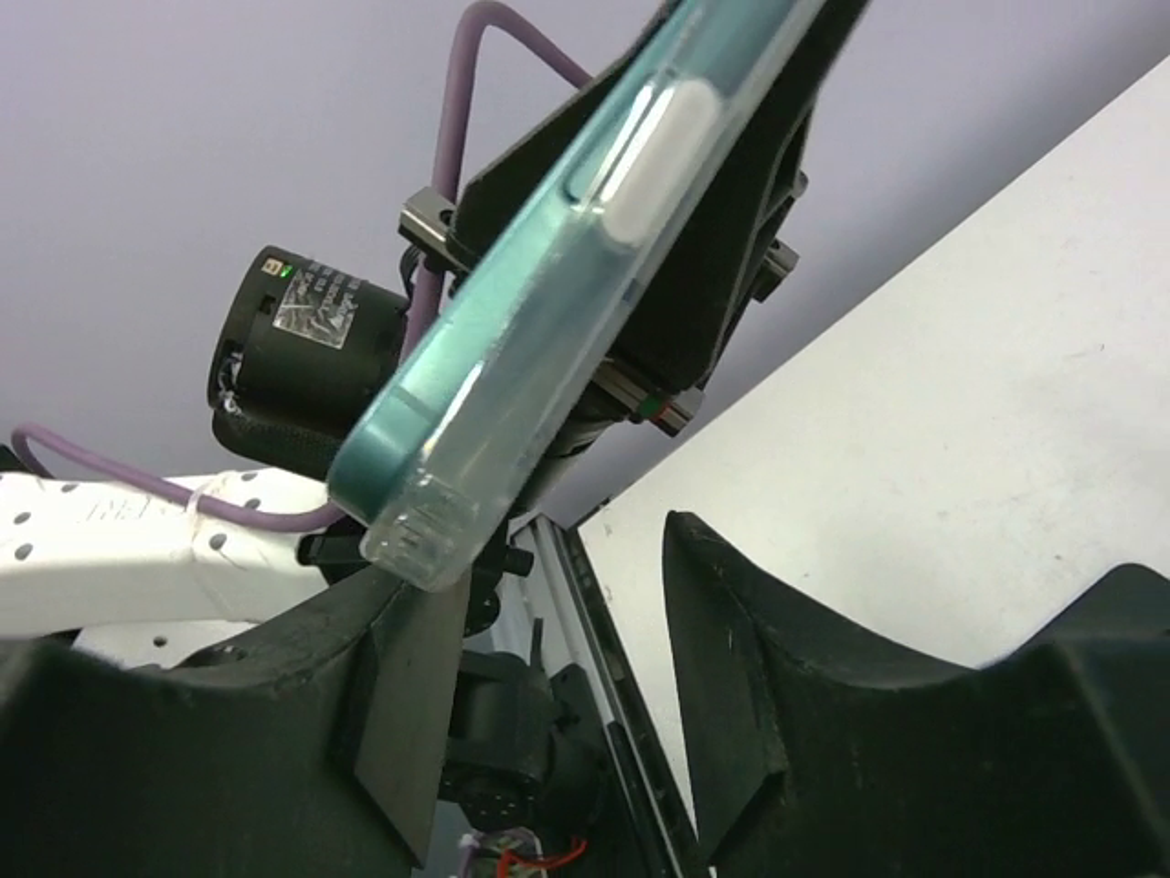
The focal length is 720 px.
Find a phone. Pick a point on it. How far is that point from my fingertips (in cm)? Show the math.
Where the fingertips would meet: at (567, 527), depth ~ 14.9 cm
Phone: at (432, 467), depth ~ 7.8 cm
Forward = object depth - fingertip depth = 7.8 - 14.9 = -7.1 cm
Right of the fingertips ~ -1.3 cm
Down from the fingertips ~ -1.5 cm
Distance = sqrt(forward**2 + right**2 + down**2) = sqrt((-7.1)**2 + (-1.3)**2 + (-1.5)**2) = 7.4 cm
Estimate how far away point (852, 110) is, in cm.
61.0
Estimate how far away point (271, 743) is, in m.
0.05
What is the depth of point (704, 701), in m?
0.10
